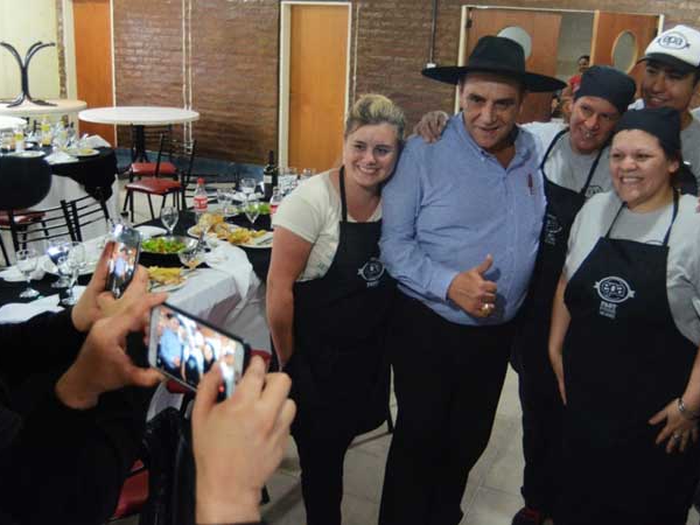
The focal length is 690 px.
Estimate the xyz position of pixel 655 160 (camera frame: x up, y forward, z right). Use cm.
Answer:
(30, 199, 89)

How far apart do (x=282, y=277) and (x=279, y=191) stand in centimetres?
218

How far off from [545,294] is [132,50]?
7.91 m

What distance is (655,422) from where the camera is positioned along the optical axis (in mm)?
2076

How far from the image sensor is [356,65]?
7.66 m

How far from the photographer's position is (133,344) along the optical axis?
126 centimetres

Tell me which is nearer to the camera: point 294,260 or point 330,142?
point 294,260

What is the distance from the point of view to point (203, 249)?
3328 millimetres

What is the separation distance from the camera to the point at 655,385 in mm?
2057

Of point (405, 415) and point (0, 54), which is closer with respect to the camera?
point (405, 415)

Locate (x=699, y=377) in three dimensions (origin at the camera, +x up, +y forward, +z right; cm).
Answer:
(-33, 199, 101)

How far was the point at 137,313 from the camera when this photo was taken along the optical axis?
46.7 inches

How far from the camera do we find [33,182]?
122 cm

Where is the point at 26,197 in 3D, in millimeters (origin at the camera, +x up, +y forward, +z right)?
(110, 1192, -550)

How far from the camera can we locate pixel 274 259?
2.21m

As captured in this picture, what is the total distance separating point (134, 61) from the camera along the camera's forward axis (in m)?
9.01

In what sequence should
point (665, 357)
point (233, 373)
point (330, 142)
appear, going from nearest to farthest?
point (233, 373) < point (665, 357) < point (330, 142)

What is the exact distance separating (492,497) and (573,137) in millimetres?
1554

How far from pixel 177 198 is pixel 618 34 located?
13.9ft

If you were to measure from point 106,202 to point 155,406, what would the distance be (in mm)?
3292

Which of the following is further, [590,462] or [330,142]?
[330,142]

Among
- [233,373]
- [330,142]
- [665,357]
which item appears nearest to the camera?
[233,373]

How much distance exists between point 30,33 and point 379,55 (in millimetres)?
4826
